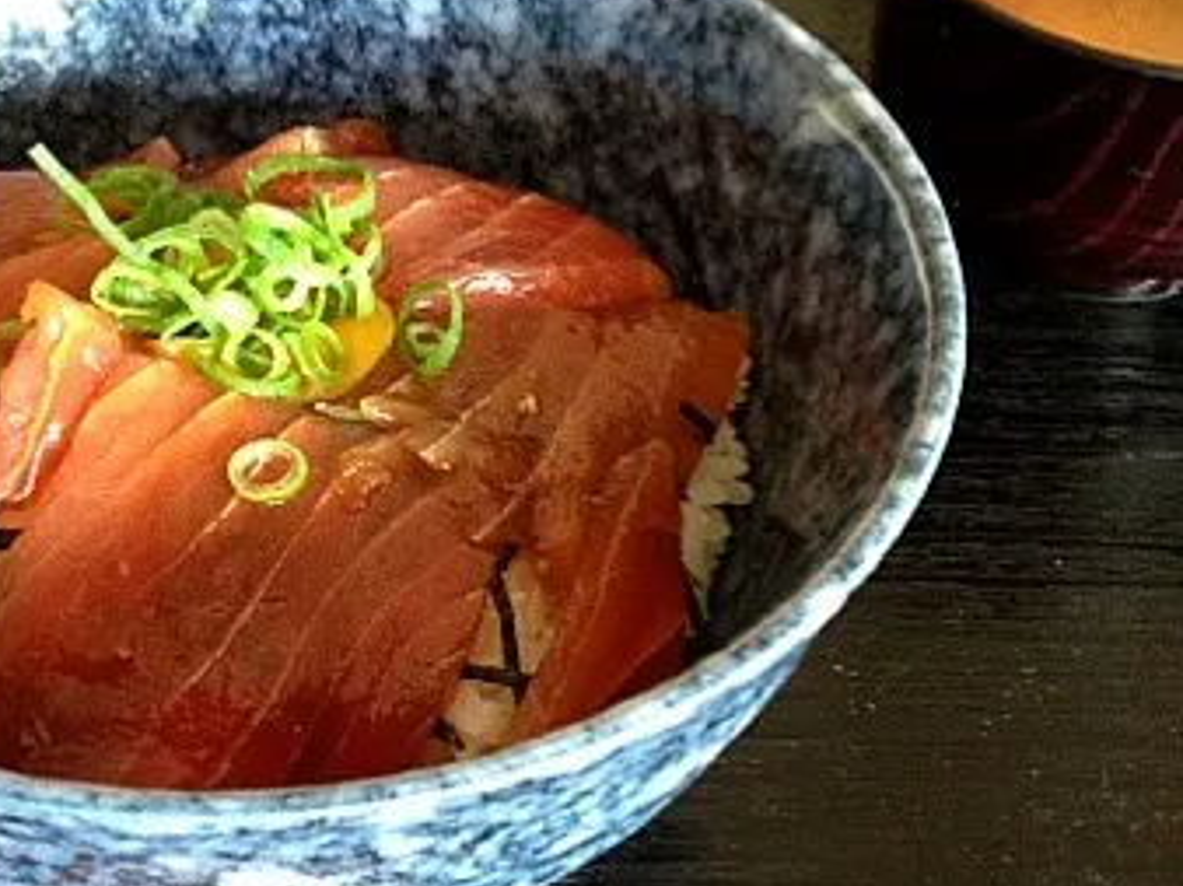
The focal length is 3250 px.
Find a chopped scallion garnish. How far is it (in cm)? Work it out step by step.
Position in the image: (257, 274)
Opposite edges: (33, 162), (456, 341)
Span in pixels = √((456 - 33)² + (341 - 162)²) = 459 px
True span ≈ 5.0 cm
Distance = focal length × true span / span in pixels = 3250 × 5.0 / 459 = 35.4 cm
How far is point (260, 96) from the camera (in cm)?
40.3
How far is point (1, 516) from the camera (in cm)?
35.0
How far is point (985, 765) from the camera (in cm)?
35.7
